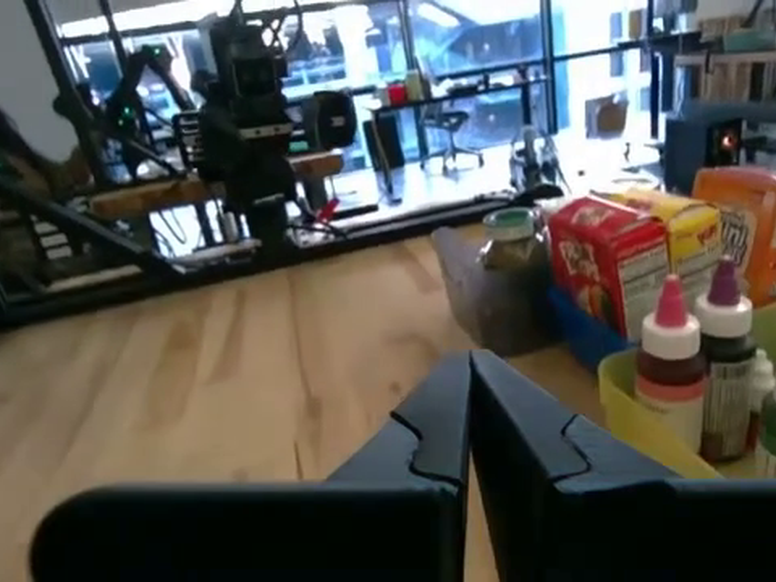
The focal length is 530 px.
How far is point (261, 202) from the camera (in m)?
0.708
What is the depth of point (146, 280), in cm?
71.0
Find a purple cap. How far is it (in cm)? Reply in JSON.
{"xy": [723, 296], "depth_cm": 26.4}
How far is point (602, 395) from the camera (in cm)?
29.4
